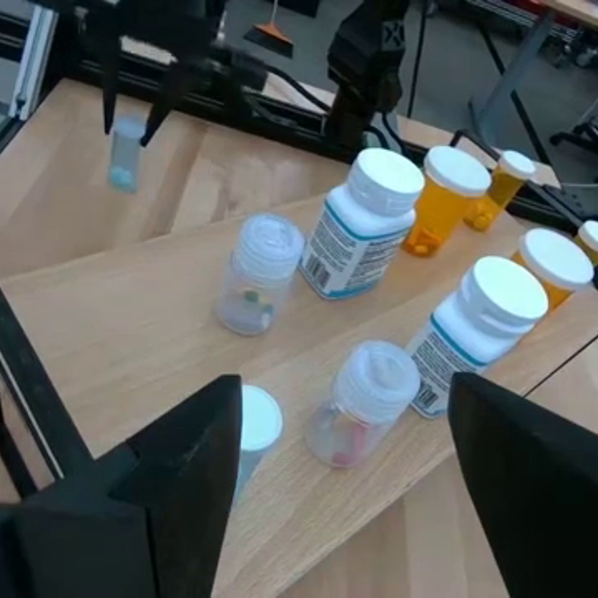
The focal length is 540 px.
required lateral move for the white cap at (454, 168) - right
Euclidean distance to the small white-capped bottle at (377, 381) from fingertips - 11 cm
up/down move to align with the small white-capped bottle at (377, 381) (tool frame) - down by 5 cm
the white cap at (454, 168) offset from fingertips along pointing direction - 26 cm
